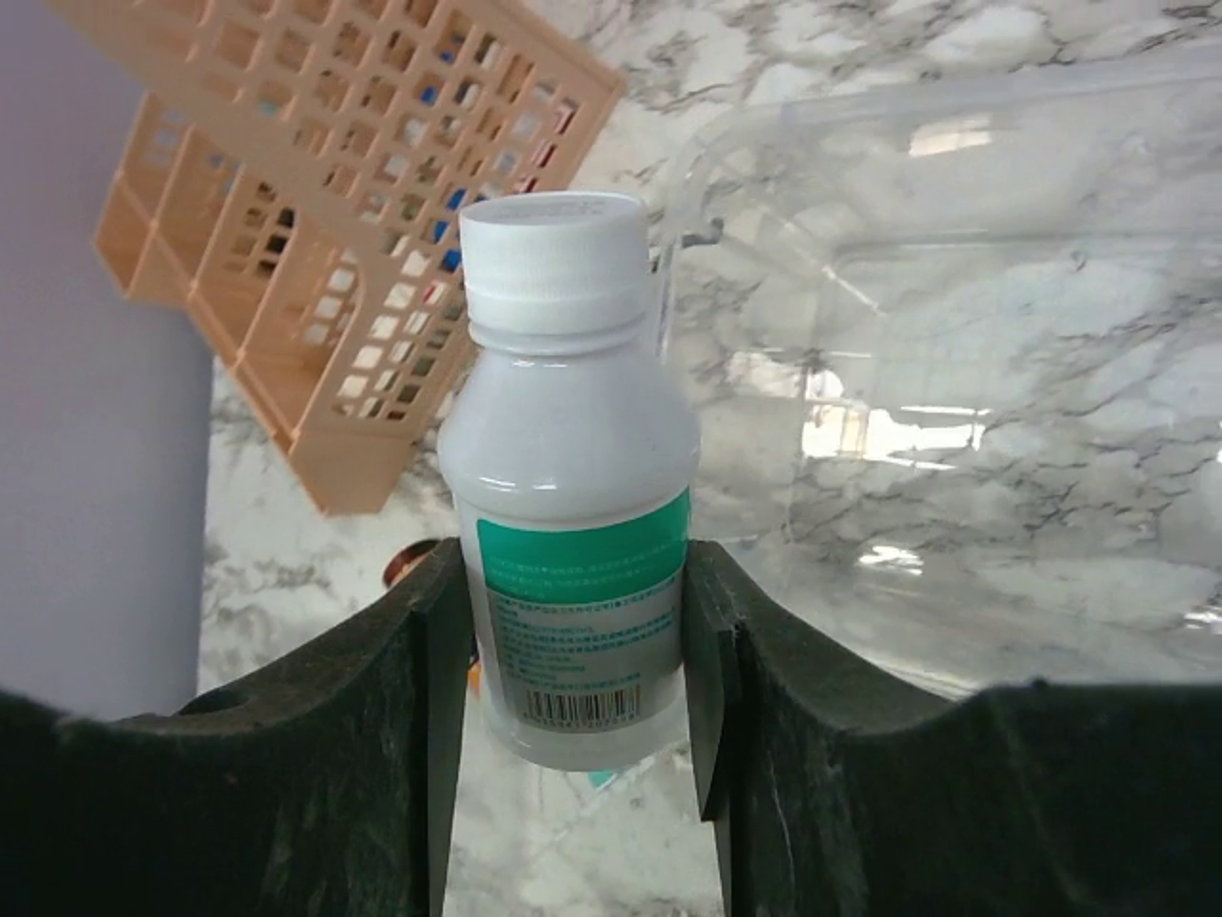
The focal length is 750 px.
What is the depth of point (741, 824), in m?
0.092
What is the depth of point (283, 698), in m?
0.075
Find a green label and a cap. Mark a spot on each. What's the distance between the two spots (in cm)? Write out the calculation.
Green label: pixel (587, 564), depth ≈ 11.9 cm
Cap: pixel (558, 258), depth ≈ 10.4 cm
Gap across the image ≈ 4.4 cm
Depth gap = 11.9 - 10.4 = 1.5 cm
Total distance = √(gap across the image² + depth gap²) = √(4.4² + 1.5²) = 4.6 cm
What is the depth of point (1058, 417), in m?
0.291
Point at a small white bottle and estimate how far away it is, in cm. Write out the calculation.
Pixel: (569, 438)
Edges: (447, 481), (690, 481)
Size in pixels = 690 - 447 = 243 px
Actual size ≈ 3.9 cm
Distance = focal length × actual size / size in pixels = 750 × 3.9 / 243 = 12.0 cm
